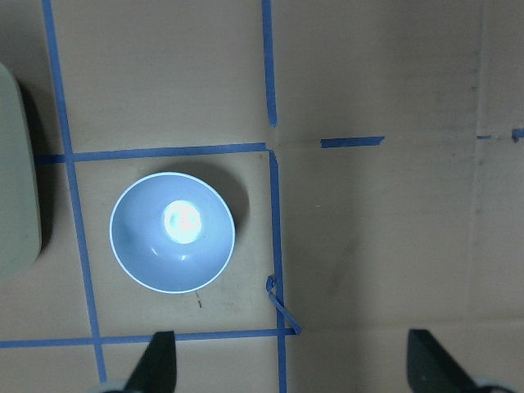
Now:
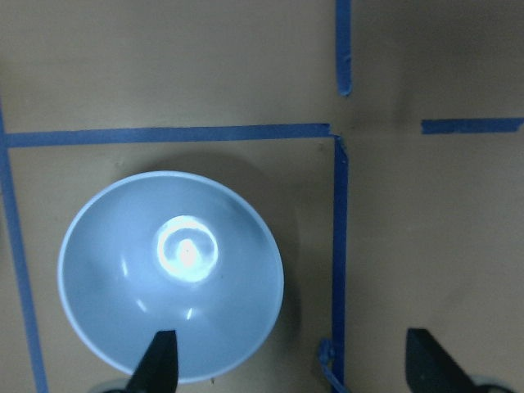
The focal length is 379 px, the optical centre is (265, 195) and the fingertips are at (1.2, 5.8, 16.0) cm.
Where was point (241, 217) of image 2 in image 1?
[212, 200]
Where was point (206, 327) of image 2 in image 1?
[193, 265]
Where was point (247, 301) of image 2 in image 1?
[217, 249]
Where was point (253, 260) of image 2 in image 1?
[220, 226]
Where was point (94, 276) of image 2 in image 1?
[128, 236]
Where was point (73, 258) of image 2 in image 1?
[117, 223]
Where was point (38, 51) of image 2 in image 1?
[92, 105]
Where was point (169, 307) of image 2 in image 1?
[172, 254]
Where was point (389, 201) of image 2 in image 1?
[304, 189]
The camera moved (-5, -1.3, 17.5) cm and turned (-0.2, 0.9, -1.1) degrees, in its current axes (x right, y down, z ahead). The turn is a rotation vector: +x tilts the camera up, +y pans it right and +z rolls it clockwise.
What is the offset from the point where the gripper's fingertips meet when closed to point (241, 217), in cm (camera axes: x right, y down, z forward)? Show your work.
Same point in image 1: (212, 200)
Lens distortion: small
Without the rotation = (212, 200) rotated by (0.2, -0.9, 1.1) degrees = (206, 198)
Parallax in x = 206 - 241 = -35 px
Pixels from centre = 206 - 265 = -59 px
Depth = (focal length * move right - pixels from centre * move ahead) / parallax = (379 * (-5) - (-59) * 17.5) / (-35) = (-1895 - (-1032.5)) / (-35) = -862.5 / (-35) = 24.6 cm
Right of the camera = (x - centre x) * depth / focal length = (241 - 265) * 24.6 / 379 = -1.6 cm
Down from the camera = (y - centre y) * depth / focal length = (217 - 195) * 24.6 / 379 = 1.4 cm
Offset = (right, down, depth) - fingertips = (-1.6, 1.4, 24.6) - (1.2, 5.8, 16.0) = (-2.8, -4.4, 8.6) cm
Would the fingertips close on that exact spot? no
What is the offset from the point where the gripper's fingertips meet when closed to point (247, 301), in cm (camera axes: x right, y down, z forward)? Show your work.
Same point in image 1: (217, 249)
Lens distortion: small
Without the rotation = (217, 249) rotated by (0.2, -0.9, 1.1) degrees = (210, 247)
Parallax in y = 247 - 301 = -54 px
Pixels from centre = 247 - 195 = 52 px
Depth = (focal length * move down - pixels from centre * move ahead) / parallax = (379 * (-1.3) - 52 * 17.5) / (-54) = (-492.7 - 910) / (-54) = -1402.7 / (-54) = 26.0 cm
Right of the camera = (x - centre x) * depth / focal length = (247 - 265) * 26.0 / 379 = -1.2 cm
Down from the camera = (y - centre y) * depth / focal length = (301 - 195) * 26.0 / 379 = 7.3 cm
Offset = (right, down, depth) - fingertips = (-1.2, 7.3, 26.0) - (1.2, 5.8, 16.0) = (-2.4, 1.5, 10.0) cm
Would the fingertips close on that exact spot? no
